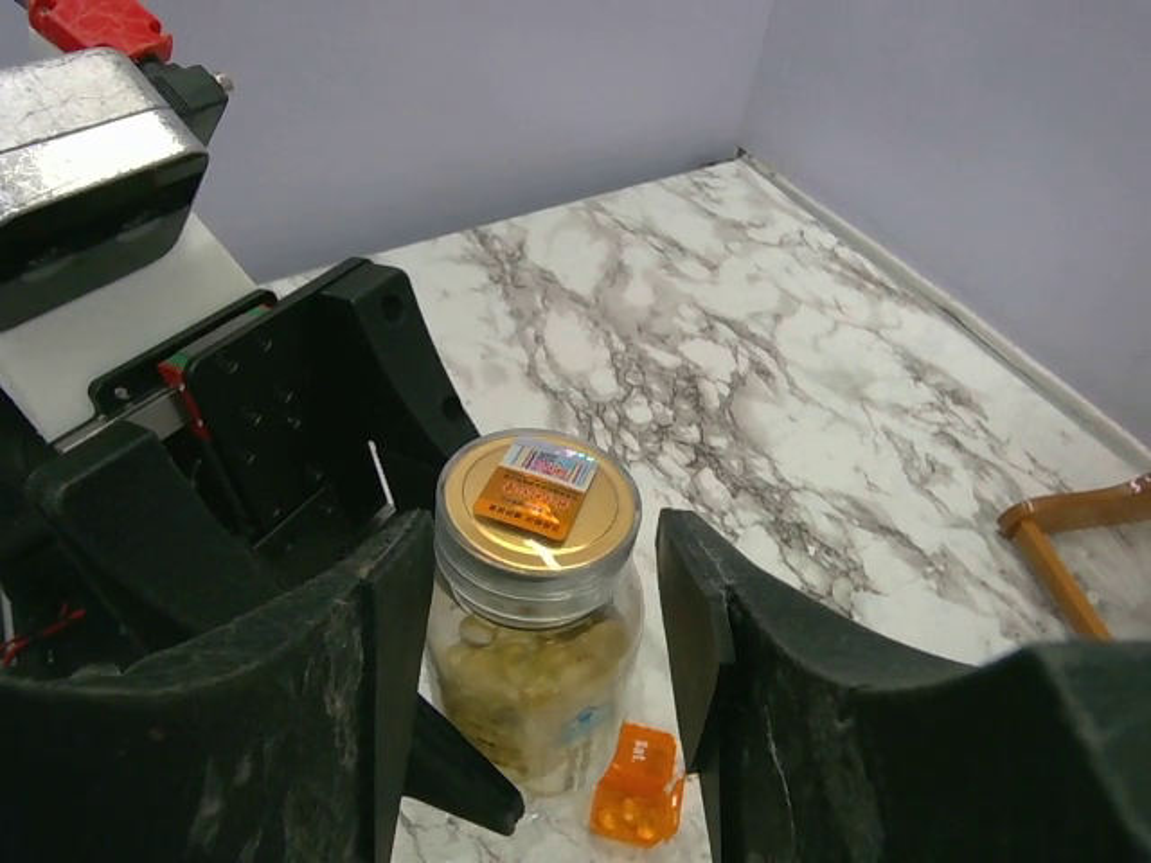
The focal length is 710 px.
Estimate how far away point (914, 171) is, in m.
0.71
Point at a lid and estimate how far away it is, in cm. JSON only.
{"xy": [517, 576], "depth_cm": 12.5}
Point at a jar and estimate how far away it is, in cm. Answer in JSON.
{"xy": [536, 619], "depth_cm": 13.4}
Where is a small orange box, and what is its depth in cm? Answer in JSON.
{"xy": [637, 799], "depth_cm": 37.8}
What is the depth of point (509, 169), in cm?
75.1
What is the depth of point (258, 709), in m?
0.06
